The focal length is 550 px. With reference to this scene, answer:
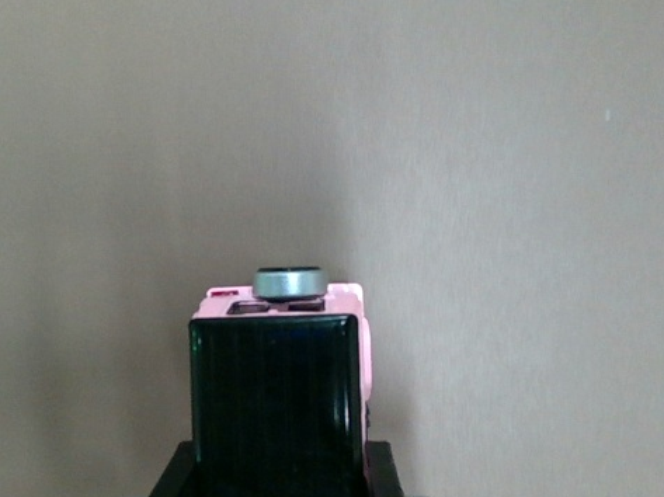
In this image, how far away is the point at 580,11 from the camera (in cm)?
18.5

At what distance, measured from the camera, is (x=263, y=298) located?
0.132 m

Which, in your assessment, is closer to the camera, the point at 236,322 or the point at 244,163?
the point at 236,322

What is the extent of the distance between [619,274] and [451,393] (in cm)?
6.9

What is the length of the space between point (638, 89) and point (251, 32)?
13.1 cm

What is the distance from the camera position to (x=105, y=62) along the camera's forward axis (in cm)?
18.2

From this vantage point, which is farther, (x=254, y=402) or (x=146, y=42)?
(x=146, y=42)

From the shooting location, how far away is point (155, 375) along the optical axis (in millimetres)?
181

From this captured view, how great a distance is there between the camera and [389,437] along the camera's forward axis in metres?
0.182

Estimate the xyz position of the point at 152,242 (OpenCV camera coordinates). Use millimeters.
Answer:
(-61, -2, 182)

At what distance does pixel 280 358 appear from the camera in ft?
0.404

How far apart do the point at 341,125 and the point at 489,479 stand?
0.129 metres

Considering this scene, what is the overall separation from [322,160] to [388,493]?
105 millimetres

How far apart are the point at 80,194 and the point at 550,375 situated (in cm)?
17.0

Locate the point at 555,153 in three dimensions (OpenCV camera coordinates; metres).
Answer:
(0.075, -0.032, 0.184)

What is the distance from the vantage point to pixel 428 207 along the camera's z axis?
0.183 metres

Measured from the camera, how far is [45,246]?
0.593ft

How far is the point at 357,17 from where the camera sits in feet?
0.604

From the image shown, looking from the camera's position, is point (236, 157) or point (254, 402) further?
point (236, 157)

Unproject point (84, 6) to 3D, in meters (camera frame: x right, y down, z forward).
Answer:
(-0.083, -0.082, 0.182)
